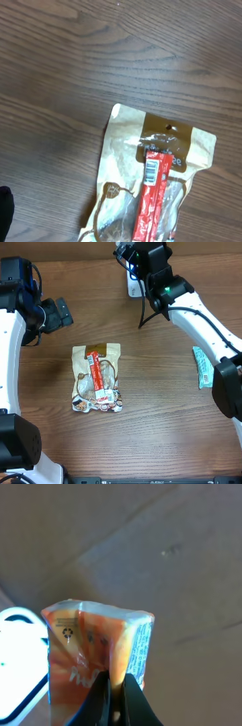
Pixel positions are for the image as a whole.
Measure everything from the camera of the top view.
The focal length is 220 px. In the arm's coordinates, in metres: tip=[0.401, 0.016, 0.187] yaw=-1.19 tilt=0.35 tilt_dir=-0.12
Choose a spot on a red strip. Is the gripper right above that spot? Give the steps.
Red strip: pixel (157, 191)
Spot straight below the gripper: (98, 125)
Gap right in the image: about 0.068 m
Gap up in the image: about -0.080 m
Image right, in the arm's axes = (cos(yaw), sin(yaw)) = (cos(-1.19), sin(-1.19)) = (0.372, -0.928)
Image up, in the arm's axes = (-sin(yaw), cos(yaw)) = (0.928, 0.372)
Move = gap right * image right + gap up * image up = 0.068 * (0.372, -0.928) + (-0.080) * (0.928, 0.372) = (-0.049, -0.093) m
Target = tip + move = (0.401, 0.016) + (-0.049, -0.093) = (0.352, -0.077) m
Distance to move = sqrt((-0.049)^2 + (-0.093)^2) = 0.105 m
Lined up (within 0.02 m)? 0.105 >= 0.02, so no
